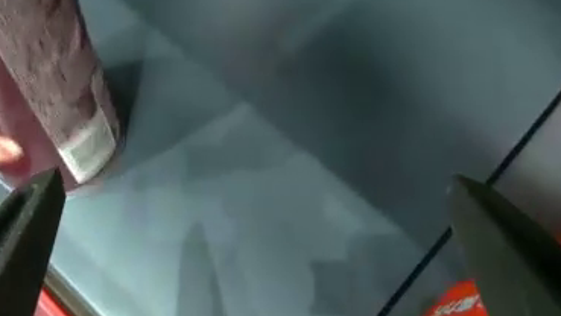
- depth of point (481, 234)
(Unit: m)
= 0.106
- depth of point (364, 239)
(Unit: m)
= 0.235
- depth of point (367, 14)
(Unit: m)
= 0.289
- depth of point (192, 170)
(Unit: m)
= 0.242
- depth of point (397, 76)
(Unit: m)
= 0.274
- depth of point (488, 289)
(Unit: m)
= 0.104
